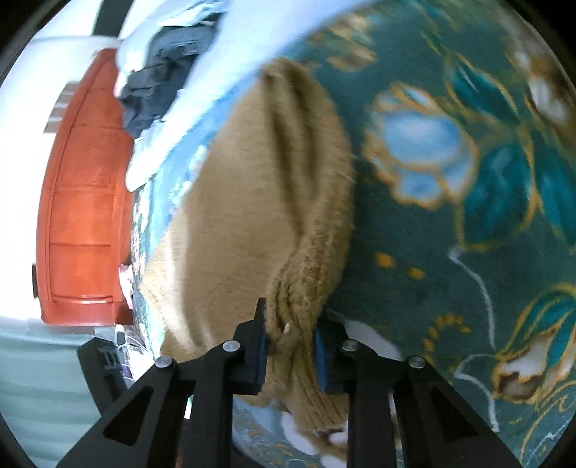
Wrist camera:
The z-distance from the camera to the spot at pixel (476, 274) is 3.2 inches.
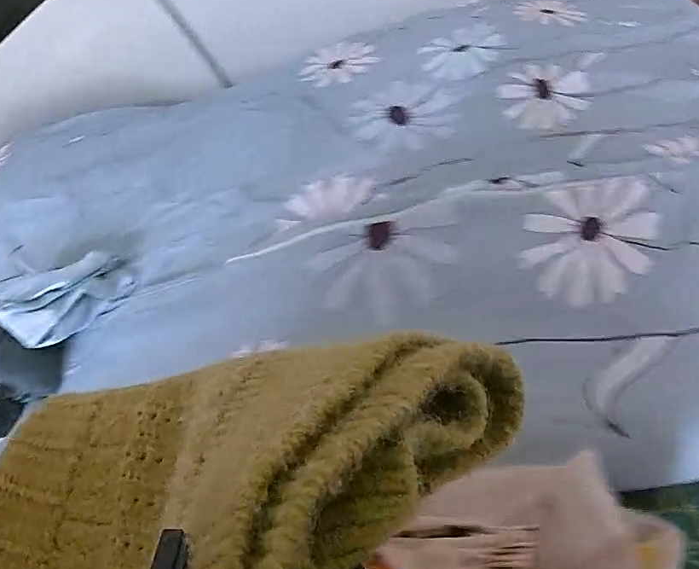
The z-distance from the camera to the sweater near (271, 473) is 3.7 inches.
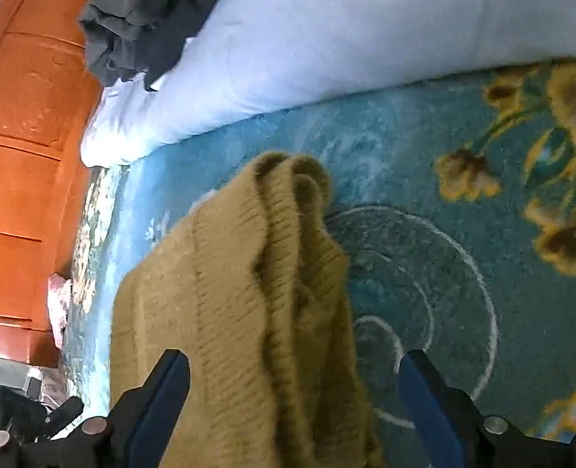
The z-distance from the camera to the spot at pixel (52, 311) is 34.7 inches.
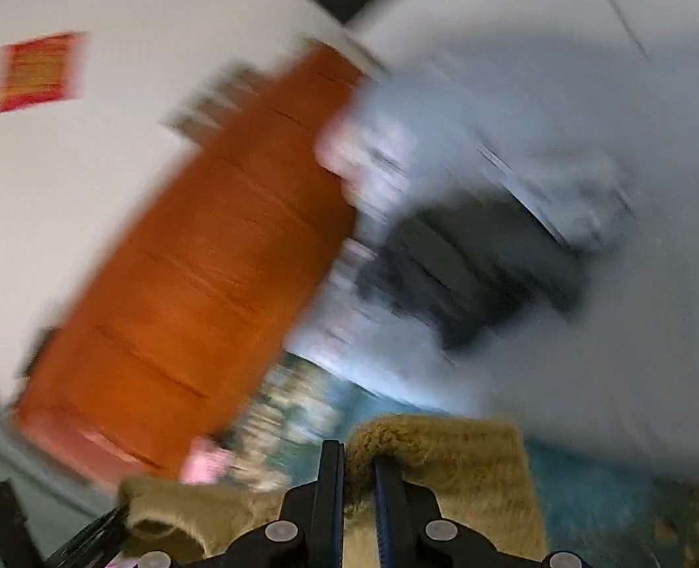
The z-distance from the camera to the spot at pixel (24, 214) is 38.4 inches.
